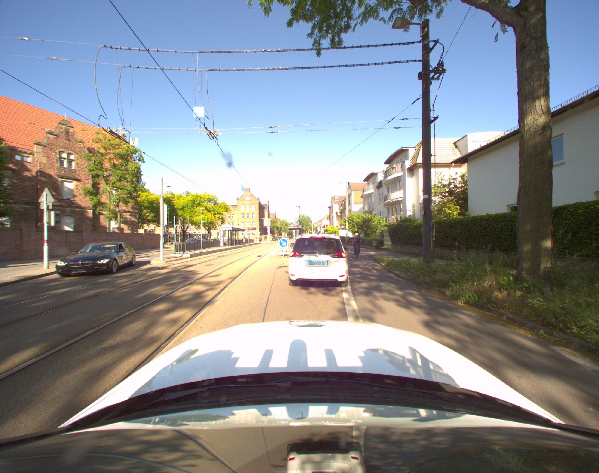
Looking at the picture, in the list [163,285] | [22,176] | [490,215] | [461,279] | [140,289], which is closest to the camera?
[461,279]

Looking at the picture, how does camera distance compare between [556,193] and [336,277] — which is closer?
[336,277]

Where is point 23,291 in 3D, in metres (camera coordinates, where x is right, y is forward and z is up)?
(-8.68, 6.95, -1.72)

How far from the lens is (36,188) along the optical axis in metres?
28.6

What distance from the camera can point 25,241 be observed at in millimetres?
15273

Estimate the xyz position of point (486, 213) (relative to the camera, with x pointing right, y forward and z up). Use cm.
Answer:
(805, 985, 92)

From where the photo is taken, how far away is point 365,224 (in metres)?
28.5

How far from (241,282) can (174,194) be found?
5592 centimetres

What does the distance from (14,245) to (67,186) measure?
72.9 feet

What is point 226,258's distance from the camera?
16.9 meters

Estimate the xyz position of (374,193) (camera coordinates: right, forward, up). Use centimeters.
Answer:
(1104, 3478, 636)

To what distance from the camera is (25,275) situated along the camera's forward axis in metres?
9.45

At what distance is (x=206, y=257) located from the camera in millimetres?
17685

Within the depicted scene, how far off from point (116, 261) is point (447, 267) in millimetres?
13581

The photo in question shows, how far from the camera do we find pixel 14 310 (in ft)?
16.9

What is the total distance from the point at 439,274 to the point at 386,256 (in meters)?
9.87

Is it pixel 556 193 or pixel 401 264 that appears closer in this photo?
pixel 401 264

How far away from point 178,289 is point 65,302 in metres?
2.50

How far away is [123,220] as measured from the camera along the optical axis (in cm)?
3677

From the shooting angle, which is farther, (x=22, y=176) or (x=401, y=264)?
(x=22, y=176)

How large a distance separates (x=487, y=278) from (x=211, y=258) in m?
16.5

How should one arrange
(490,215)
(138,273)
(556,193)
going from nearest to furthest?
(490,215)
(138,273)
(556,193)

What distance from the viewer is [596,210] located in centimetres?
601
